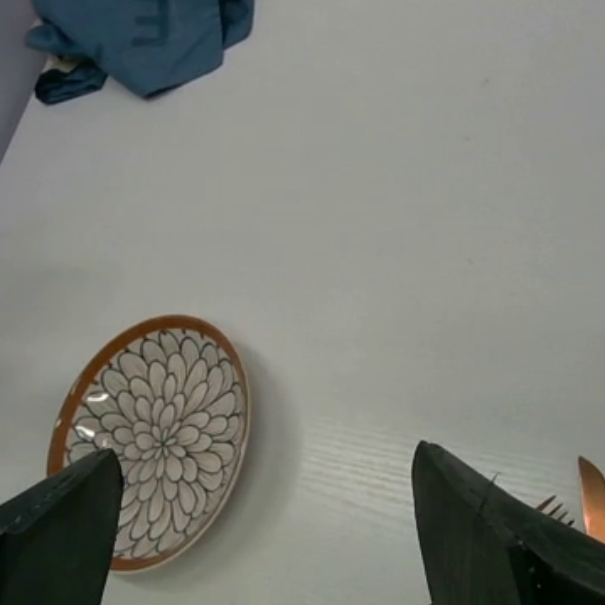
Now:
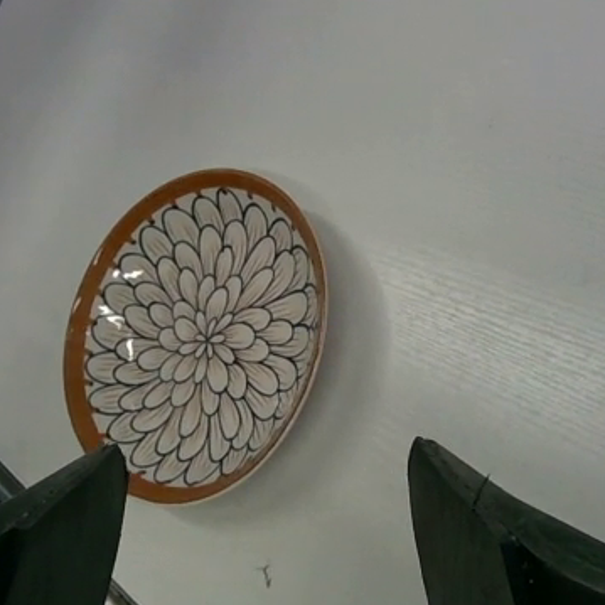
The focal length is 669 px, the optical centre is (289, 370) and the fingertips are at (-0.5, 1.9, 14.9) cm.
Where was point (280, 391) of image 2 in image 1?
[223, 467]
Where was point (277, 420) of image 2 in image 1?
[223, 486]
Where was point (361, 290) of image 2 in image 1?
[274, 391]
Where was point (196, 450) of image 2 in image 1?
[163, 529]
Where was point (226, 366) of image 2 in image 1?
[180, 460]
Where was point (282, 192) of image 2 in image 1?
[208, 324]
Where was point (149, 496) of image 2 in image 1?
[129, 567]
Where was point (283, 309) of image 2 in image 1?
[219, 408]
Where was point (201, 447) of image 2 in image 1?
[167, 525]
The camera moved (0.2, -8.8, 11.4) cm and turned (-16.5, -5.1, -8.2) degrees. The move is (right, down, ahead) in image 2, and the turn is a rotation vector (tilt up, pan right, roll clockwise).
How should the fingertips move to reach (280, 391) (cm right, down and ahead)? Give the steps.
In image 1: (223, 467)
Lens distortion: small
Corrected for the turn = (223, 467) rotated by (16.5, 5.1, 8.2) degrees = (284, 267)
Parallax in y = 267 - 391 = -124 px
Pixels from centre = 267 - 370 = -103 px
Depth = (focal length × move down - pixels from centre × move ahead) / parallax = (669 × (-8.8) - (-103) × 11.4) / (-124) = (-5887.2 - (-1174.2)) / (-124) = -4713 / (-124) = 38.0 cm
Right of the camera = (x - centre x) × depth / focal length = (280 - 289) × 38.0 / 669 = -0.5 cm
Down from the camera = (y - centre y) × depth / focal length = (391 - 370) × 38.0 / 669 = 1.2 cm
From the fingertips = (right, down, depth) - fingertips = (-0.5, 1.2, 38.0) - (-0.5, 1.9, 14.9) = (0.0, -0.7, 23.1) cm
Between the fingers? no
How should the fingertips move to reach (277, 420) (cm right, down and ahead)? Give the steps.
In image 1: (223, 486)
Lens distortion: small
Corrected for the turn = (223, 486) rotated by (16.5, 5.1, 8.2) degrees = (281, 286)
Parallax in y = 286 - 420 = -134 px
Pixels from centre = 286 - 370 = -84 px
Depth = (focal length × move down - pixels from centre × move ahead) / parallax = (669 × (-8.8) - (-84) × 11.4) / (-134) = (-5887.2 - (-957.6)) / (-134) = -4929.6 / (-134) = 36.8 cm
Right of the camera = (x - centre x) × depth / focal length = (277 - 289) × 36.8 / 669 = -0.7 cm
Down from the camera = (y - centre y) × depth / focal length = (420 - 370) × 36.8 / 669 = 2.8 cm
From the fingertips = (right, down, depth) - fingertips = (-0.7, 2.8, 36.8) - (-0.5, 1.9, 14.9) = (-0.2, 0.9, 21.9) cm
Between the fingers? no
